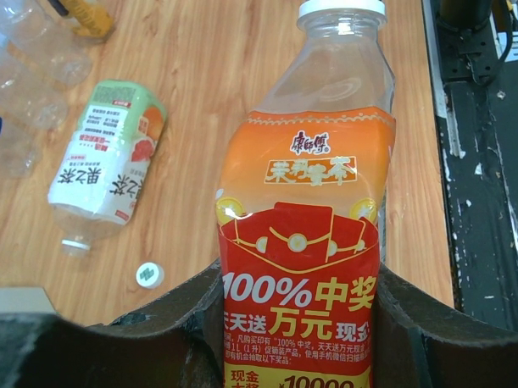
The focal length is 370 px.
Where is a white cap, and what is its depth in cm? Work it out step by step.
Position in the image: (150, 273)
Edges: (137, 269), (162, 281)
Size in pixels = √((162 - 137)² + (281 - 269)²) = 28 px
Actual size ≈ 3.4 cm
Distance from the camera = focal length × actual size / size in pixels = 370 × 3.4 / 28 = 44.9 cm
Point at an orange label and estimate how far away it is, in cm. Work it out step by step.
Position in the image: (300, 192)
Edges: (221, 255), (379, 257)
Size in pixels = √((379 - 221)² + (257 - 255)²) = 158 px
Actual size ≈ 4.0 cm
Distance from the camera = focal length × actual size / size in pixels = 370 × 4.0 / 158 = 9.4 cm
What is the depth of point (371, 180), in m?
0.09
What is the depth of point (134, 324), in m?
0.07
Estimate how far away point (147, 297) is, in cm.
43.3
